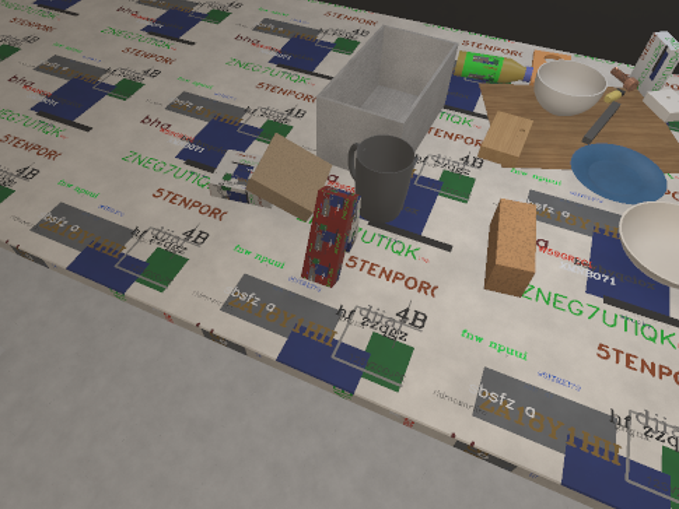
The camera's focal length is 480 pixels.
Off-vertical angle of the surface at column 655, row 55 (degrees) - 0°
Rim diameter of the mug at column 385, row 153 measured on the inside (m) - 0.083 meters
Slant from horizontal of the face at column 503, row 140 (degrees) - 0°
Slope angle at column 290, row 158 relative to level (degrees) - 26°
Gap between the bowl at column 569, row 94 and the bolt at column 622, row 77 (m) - 0.106 meters
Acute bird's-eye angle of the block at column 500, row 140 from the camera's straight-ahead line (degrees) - 24°
